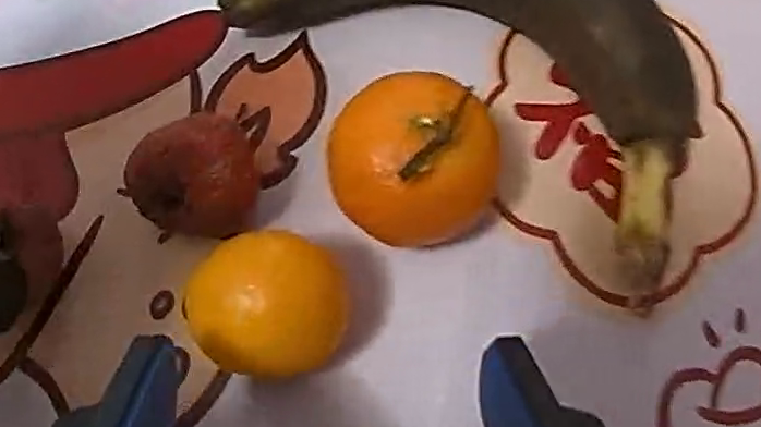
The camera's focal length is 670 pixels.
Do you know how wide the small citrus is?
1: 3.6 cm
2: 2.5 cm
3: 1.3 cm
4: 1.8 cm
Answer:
1
